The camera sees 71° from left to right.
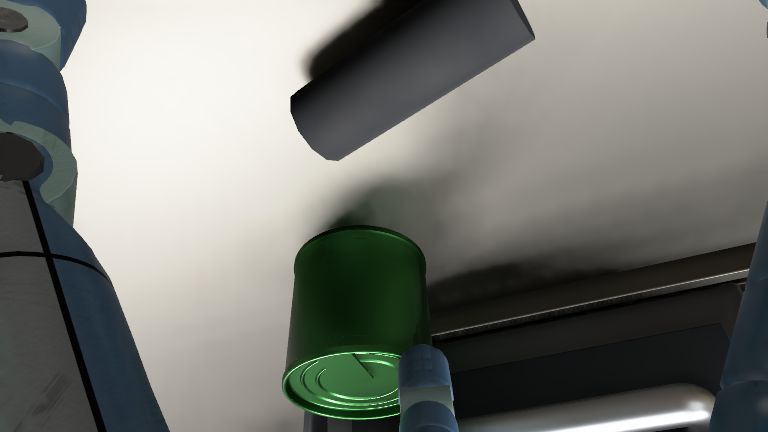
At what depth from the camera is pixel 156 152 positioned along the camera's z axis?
19.8 centimetres

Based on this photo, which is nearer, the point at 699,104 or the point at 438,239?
the point at 699,104

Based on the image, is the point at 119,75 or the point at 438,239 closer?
the point at 119,75

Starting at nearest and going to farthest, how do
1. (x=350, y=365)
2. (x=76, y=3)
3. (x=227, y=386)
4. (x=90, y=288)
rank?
(x=90, y=288)
(x=76, y=3)
(x=350, y=365)
(x=227, y=386)

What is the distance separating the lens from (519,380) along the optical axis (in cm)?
25.1

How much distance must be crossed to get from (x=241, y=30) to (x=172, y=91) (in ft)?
0.113

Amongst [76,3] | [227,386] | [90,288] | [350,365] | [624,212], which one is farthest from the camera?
[227,386]

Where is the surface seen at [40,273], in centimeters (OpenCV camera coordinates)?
(-3.8, 0.6, 6.0)

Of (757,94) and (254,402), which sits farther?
(254,402)

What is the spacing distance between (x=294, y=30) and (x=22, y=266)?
0.400 ft

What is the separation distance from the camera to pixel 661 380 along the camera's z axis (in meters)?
0.230

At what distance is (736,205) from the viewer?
22.8 cm

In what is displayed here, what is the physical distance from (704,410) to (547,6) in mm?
157

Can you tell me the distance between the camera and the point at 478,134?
0.643ft

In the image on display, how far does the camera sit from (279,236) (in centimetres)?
23.5

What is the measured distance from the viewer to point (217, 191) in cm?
21.4

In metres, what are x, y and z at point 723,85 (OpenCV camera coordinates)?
(0.115, -0.044, 0.183)

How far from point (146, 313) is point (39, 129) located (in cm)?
22.4

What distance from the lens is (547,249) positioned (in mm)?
247

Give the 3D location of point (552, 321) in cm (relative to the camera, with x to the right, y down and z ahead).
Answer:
(8.3, 5.2, 26.6)

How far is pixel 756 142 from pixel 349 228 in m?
0.160

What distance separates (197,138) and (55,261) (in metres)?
0.139

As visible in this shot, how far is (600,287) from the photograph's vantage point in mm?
260
